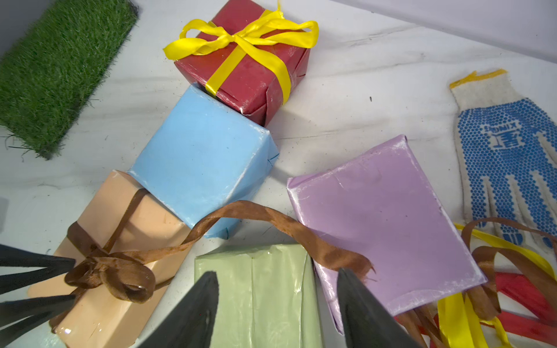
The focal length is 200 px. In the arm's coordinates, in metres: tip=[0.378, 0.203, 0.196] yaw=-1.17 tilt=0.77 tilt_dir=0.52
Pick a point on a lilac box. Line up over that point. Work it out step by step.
Lilac box: at (383, 217)
Where the gripper would land: (288, 257)
Error right in the picture: about 0.092 m
Error up in the picture: about 0.035 m
Picture right, in the arm's axes = (cos(yaw), sin(yaw)) = (cos(-1.17), sin(-1.17)) = (0.390, -0.921)
Picture up, in the arm's axes = (-sin(yaw), cos(yaw)) = (0.921, 0.390)
Move = error right * picture right + error up * picture up = 0.092 * (0.390, -0.921) + 0.035 * (0.921, 0.390) = (0.068, -0.071) m
Goal = tip + move = (0.378, 0.203) + (0.068, -0.071) = (0.446, 0.132) m
Distance to move = sqrt(0.068^2 + (-0.071)^2) = 0.098 m
Lined up to begin with (within 0.02 m)? 0.098 >= 0.02, so no
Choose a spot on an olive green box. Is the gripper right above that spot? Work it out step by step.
Olive green box: at (256, 289)
Where the gripper would land: (288, 257)
Error right in the picture: about -0.032 m
Error up in the picture: about -0.030 m
Picture right, in the arm's axes = (cos(yaw), sin(yaw)) = (cos(-1.17), sin(-1.17)) = (0.390, -0.921)
Picture up, in the arm's axes = (-sin(yaw), cos(yaw)) = (0.921, 0.390)
Move = error right * picture right + error up * picture up = -0.032 * (0.390, -0.921) + (-0.030) * (0.921, 0.390) = (-0.040, 0.018) m
Goal = tip + move = (0.378, 0.203) + (-0.040, 0.018) = (0.338, 0.221) m
Distance to move = sqrt((-0.040)^2 + 0.018^2) = 0.044 m
Lined up (within 0.02 m)? 0.044 >= 0.02, so no
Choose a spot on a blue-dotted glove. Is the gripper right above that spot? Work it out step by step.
Blue-dotted glove: at (506, 150)
Where the gripper would land: (288, 257)
Error right in the picture: about 0.283 m
Error up in the picture: about 0.118 m
Picture right, in the arm's axes = (cos(yaw), sin(yaw)) = (cos(-1.17), sin(-1.17)) = (0.390, -0.921)
Picture up, in the arm's axes = (-sin(yaw), cos(yaw)) = (0.921, 0.390)
Move = error right * picture right + error up * picture up = 0.283 * (0.390, -0.921) + 0.118 * (0.921, 0.390) = (0.219, -0.215) m
Goal = tip + move = (0.378, 0.203) + (0.219, -0.215) = (0.597, -0.012) m
Distance to move = sqrt(0.219^2 + (-0.215)^2) = 0.307 m
Lined up (within 0.02 m)? 0.307 >= 0.02, so no
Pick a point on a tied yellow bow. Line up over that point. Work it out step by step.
Tied yellow bow: at (241, 39)
Where the gripper would land: (288, 257)
Error right in the picture: about -0.054 m
Error up in the picture: about 0.243 m
Picture right, in the arm's axes = (cos(yaw), sin(yaw)) = (cos(-1.17), sin(-1.17)) = (0.390, -0.921)
Picture up, in the arm's axes = (-sin(yaw), cos(yaw)) = (0.921, 0.390)
Move = error right * picture right + error up * picture up = -0.054 * (0.390, -0.921) + 0.243 * (0.921, 0.390) = (0.203, 0.145) m
Goal = tip + move = (0.378, 0.203) + (0.203, 0.145) = (0.581, 0.348) m
Distance to move = sqrt(0.203^2 + 0.145^2) = 0.249 m
Lined up to begin with (within 0.02 m)? 0.249 >= 0.02, so no
